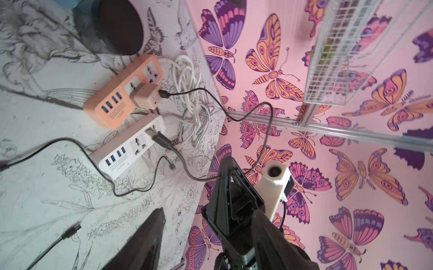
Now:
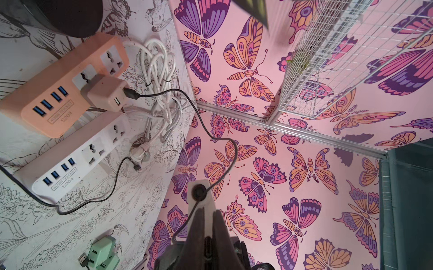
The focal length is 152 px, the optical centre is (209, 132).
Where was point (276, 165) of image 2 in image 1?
[317, 169]
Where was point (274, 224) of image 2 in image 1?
[320, 238]
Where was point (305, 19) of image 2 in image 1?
[324, 9]
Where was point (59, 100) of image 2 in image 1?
[116, 102]
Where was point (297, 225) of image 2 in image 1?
[352, 240]
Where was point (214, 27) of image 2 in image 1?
[234, 37]
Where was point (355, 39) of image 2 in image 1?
[388, 17]
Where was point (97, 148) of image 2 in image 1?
[140, 142]
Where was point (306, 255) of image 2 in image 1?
out of view
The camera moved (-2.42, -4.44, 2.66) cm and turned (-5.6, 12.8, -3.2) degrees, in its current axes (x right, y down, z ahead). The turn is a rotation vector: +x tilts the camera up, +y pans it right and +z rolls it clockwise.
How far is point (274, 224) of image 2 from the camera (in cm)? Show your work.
Same point in image 1: (320, 238)
Lens distortion: small, but non-square pixels can throw off triangulation
Depth by eye: about 68.7 cm
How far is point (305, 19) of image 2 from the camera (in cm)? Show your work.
Same point in image 1: (324, 9)
Lens distortion: small, but non-square pixels can throw off triangulation
Depth by eye: about 35.8 cm
